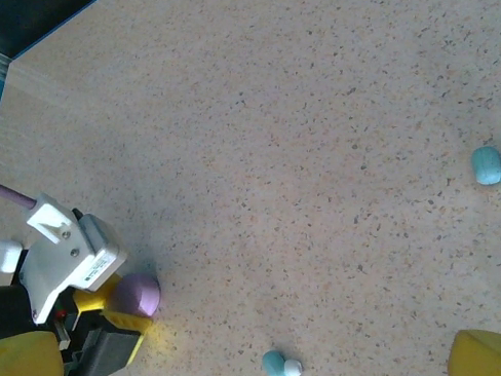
Is 8 centimeters forward too short, in the sense that the gripper's fingertips would stop short of the teal earbud at (280, 366)? Write 1 for yes and 0 for no. 1
in the photo, which way should the gripper shift sideways to get in line with the teal earbud at (280, 366)? Right
